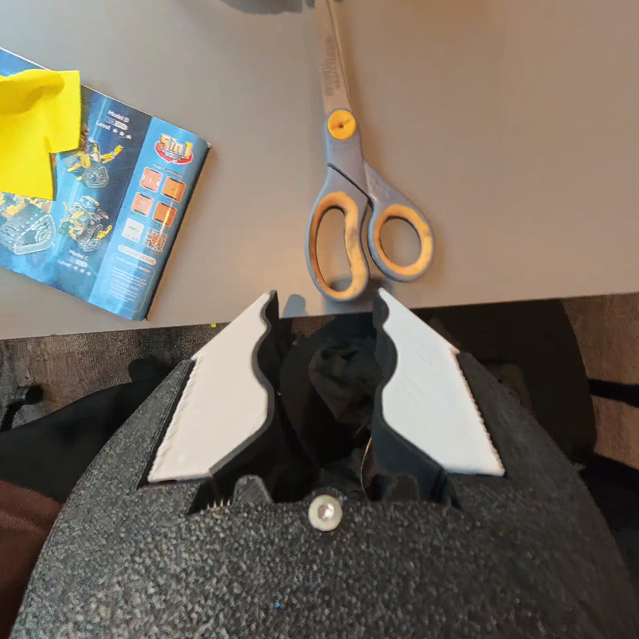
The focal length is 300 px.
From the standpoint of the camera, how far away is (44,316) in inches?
8.28

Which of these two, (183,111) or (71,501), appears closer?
(71,501)

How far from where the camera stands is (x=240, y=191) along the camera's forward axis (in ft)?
0.657

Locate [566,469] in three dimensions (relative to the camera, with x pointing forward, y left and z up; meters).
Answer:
(0.061, -0.053, -0.032)

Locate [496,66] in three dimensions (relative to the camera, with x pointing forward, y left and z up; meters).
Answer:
(0.189, -0.115, 0.164)

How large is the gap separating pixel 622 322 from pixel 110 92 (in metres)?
1.397

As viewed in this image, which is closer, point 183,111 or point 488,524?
point 488,524

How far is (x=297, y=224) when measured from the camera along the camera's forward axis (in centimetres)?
20.2

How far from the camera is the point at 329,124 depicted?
181mm

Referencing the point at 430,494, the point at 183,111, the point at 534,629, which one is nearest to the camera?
the point at 534,629

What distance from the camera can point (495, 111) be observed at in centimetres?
19.2

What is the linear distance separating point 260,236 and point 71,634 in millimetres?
191

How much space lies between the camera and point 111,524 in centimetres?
5.4

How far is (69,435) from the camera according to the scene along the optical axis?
0.951ft

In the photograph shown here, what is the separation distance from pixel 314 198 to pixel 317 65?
3.24 inches

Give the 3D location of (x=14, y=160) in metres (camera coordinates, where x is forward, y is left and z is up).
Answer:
(0.193, 0.191, 0.100)

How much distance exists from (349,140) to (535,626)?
0.210 meters

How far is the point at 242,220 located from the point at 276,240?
2.6 centimetres

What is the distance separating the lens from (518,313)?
0.489 metres

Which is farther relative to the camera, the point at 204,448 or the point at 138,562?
the point at 204,448

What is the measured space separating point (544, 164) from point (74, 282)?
0.323m

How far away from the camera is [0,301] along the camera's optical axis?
0.687ft

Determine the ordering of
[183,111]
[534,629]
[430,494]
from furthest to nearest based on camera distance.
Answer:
[183,111] > [430,494] > [534,629]
